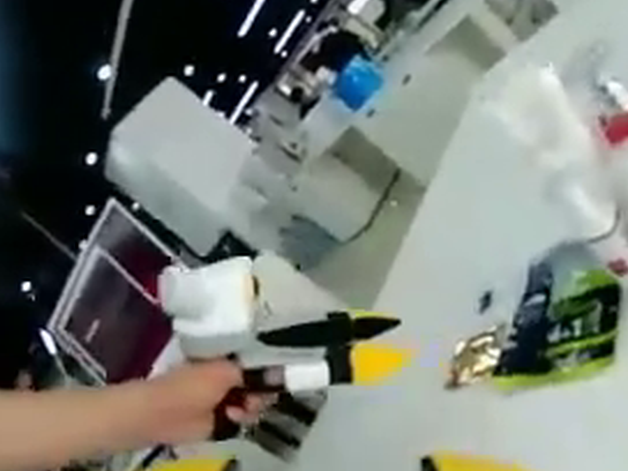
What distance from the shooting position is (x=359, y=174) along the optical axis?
4119 mm

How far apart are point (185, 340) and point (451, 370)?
258 millimetres

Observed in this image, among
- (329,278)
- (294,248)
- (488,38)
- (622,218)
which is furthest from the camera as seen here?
(294,248)

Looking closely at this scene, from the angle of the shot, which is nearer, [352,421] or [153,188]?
[352,421]

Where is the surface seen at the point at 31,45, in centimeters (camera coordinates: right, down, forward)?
(-203.4, -137.3, 285.3)

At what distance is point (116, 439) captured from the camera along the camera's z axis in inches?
13.63

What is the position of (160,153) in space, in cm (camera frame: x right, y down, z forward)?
(-153.4, -82.3, 462.8)

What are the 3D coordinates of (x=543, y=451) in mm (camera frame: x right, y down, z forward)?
(158, 149, 283)

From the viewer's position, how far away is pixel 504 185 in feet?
2.053

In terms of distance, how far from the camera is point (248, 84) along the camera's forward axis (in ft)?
17.569

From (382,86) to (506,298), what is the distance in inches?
112.26

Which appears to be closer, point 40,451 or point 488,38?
point 40,451

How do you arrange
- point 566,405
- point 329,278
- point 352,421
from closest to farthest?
point 566,405 < point 352,421 < point 329,278

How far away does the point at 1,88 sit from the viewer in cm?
287.9

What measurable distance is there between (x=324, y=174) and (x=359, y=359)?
3697 mm

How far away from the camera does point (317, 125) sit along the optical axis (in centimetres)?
364.5

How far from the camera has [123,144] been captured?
14.845 feet

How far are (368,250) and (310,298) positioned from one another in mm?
1401

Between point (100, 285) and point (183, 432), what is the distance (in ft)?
1.662

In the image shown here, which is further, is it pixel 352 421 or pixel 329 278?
pixel 329 278

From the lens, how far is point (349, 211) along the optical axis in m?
4.017

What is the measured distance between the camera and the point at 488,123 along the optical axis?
851mm

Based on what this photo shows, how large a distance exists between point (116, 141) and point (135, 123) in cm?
28.1
